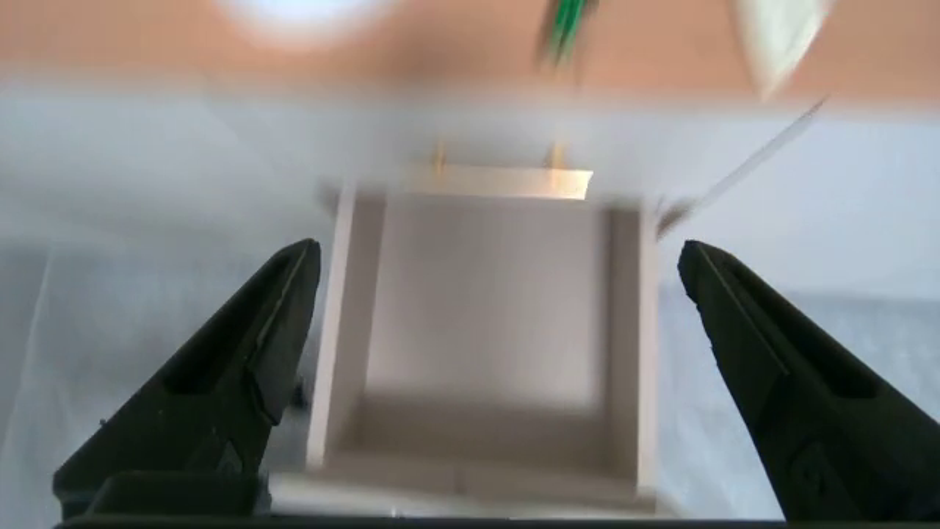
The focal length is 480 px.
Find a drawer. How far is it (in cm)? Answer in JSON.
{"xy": [485, 390], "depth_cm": 64.1}
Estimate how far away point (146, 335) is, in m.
1.039
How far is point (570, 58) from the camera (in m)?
0.269
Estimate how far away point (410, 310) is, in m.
0.666
